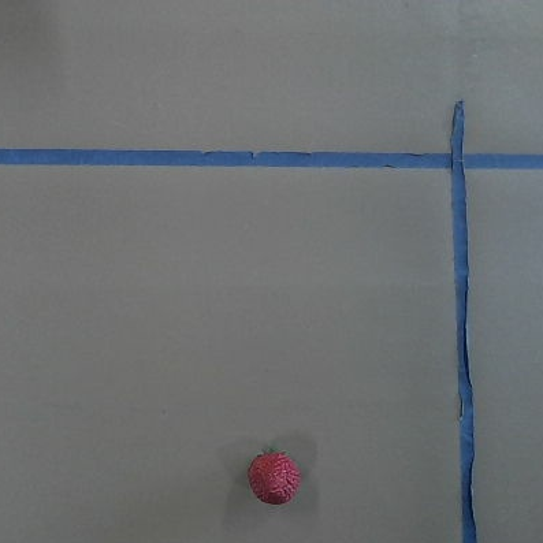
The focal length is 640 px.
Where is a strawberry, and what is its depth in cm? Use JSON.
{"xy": [274, 475], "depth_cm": 36.7}
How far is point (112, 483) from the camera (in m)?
0.386
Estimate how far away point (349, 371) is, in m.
0.403
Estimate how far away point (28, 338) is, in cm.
38.2
